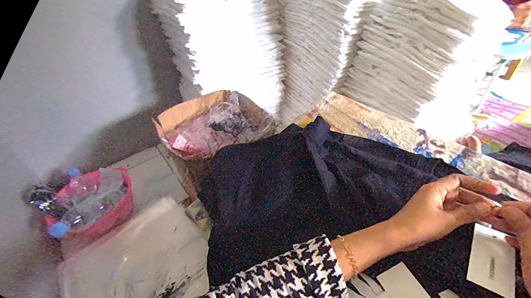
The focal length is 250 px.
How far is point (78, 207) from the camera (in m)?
0.63
